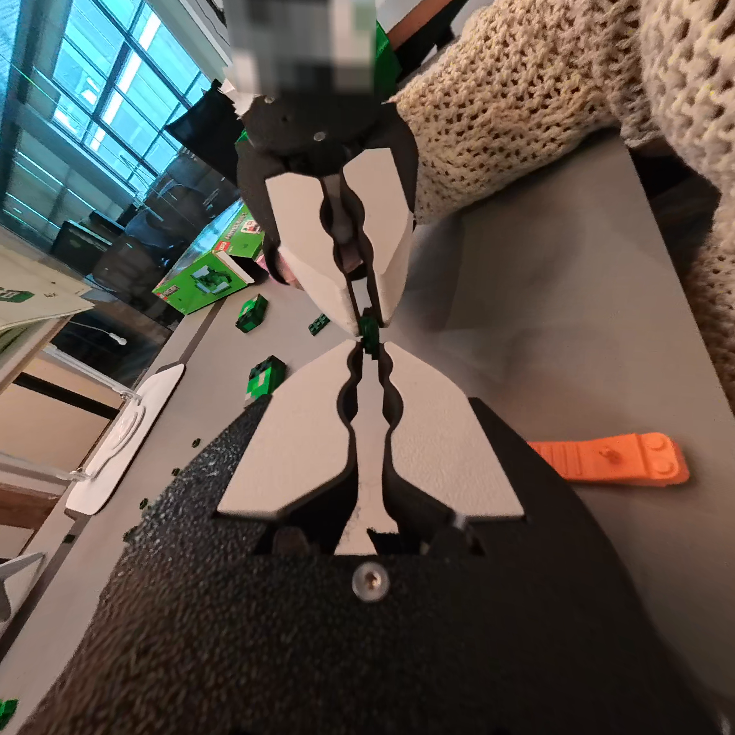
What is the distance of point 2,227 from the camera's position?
3.701 metres

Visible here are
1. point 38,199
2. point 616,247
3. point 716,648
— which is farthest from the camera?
point 38,199

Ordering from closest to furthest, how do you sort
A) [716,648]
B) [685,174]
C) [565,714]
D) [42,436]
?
[565,714], [716,648], [685,174], [42,436]

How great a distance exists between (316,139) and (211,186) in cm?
416.9

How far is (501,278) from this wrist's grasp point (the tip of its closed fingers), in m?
0.119

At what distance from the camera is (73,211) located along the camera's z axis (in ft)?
14.864

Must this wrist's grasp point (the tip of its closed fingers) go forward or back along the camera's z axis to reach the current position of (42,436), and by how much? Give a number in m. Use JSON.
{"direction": "forward", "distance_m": 2.649}

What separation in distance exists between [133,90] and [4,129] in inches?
68.81

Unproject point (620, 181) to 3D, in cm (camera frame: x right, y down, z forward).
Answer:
(15.6, -11.5, 19.0)

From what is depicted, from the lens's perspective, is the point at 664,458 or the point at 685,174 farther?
the point at 685,174

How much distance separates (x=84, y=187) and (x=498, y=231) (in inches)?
253.96

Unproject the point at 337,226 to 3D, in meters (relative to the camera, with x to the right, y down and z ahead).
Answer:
(-0.018, -0.085, 0.186)

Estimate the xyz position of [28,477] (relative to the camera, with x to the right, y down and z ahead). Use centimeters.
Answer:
(-294.8, 95.5, 268.5)

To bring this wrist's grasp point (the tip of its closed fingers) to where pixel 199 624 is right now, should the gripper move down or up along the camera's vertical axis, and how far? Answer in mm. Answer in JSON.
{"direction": "down", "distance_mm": 46}

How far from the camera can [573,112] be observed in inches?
7.87

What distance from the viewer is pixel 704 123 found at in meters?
0.105

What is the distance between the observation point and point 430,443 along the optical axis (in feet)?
0.261

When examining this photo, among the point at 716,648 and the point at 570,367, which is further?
the point at 570,367

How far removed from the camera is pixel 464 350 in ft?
0.624

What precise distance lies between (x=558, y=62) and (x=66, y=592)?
611 millimetres

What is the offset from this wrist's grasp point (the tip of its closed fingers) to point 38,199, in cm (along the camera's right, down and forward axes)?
(-467.1, -237.7, 423.9)

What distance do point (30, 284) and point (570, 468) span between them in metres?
0.627

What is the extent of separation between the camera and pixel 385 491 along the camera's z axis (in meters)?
0.075

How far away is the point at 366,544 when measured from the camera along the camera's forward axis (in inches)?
6.30

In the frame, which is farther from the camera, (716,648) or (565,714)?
(716,648)

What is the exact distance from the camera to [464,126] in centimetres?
21.5

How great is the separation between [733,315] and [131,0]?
211.77 inches
